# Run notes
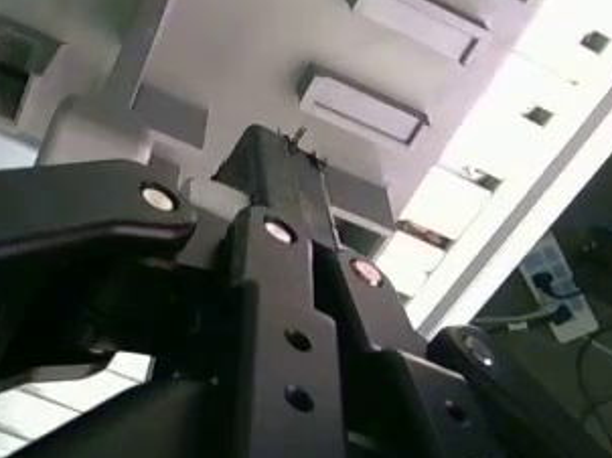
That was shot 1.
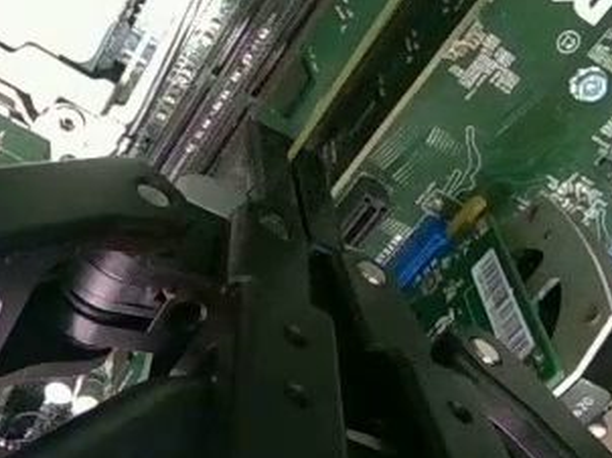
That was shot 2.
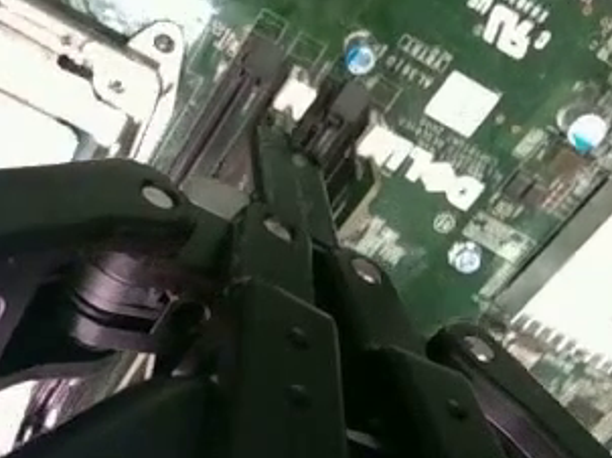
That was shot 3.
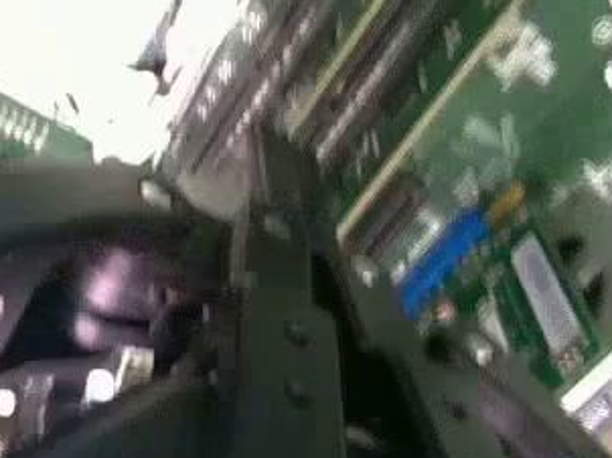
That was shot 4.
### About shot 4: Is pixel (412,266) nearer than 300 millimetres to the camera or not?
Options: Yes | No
Yes

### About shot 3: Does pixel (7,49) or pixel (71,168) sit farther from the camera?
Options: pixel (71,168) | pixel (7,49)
pixel (7,49)

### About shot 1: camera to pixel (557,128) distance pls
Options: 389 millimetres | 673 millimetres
389 millimetres

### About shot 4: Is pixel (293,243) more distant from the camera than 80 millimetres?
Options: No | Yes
Yes

